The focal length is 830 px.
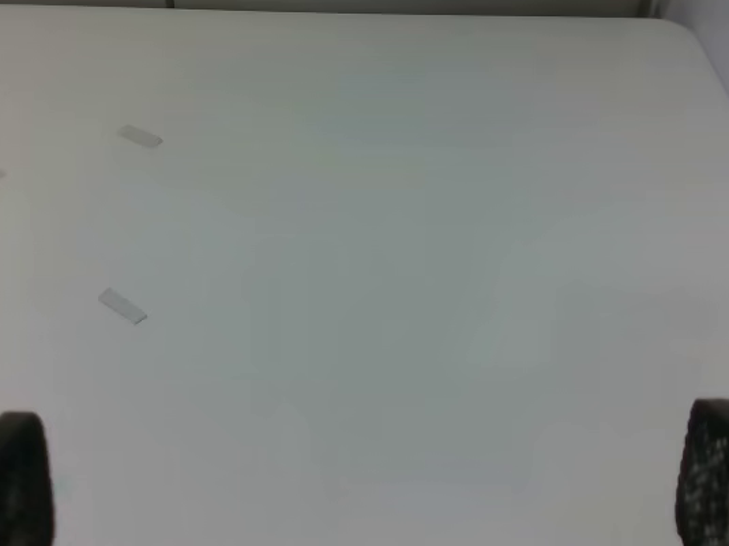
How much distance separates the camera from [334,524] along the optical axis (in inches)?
15.44

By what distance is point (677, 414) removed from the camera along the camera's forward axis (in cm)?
44.5

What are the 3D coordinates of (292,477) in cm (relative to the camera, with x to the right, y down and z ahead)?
(-3.5, 10.0, 40.7)

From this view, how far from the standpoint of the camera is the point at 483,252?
0.513 m

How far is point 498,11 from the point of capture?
0.728 meters

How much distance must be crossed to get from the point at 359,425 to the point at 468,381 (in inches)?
2.57

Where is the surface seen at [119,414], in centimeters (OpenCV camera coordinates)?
(-12.5, 7.2, 42.3)

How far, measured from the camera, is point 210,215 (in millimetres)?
520

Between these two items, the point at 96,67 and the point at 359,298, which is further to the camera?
the point at 96,67

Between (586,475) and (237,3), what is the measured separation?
489 millimetres

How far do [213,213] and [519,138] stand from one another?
22.3 cm

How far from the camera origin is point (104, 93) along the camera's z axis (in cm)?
59.5

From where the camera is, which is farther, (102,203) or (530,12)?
(530,12)

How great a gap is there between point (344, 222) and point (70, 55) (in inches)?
10.58

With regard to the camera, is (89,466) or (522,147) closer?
(89,466)

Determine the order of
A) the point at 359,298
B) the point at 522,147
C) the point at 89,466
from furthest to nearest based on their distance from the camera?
the point at 522,147 → the point at 359,298 → the point at 89,466

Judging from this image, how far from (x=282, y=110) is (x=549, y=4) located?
0.283 m

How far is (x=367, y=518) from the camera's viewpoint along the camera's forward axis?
0.395 m

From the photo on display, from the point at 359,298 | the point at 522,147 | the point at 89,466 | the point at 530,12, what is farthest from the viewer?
the point at 530,12

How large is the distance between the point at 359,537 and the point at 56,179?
0.304 m

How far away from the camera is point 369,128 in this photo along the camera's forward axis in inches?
23.10

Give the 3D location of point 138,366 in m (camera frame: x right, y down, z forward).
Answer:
(-0.121, 0.050, 0.442)

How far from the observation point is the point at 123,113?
58.1cm
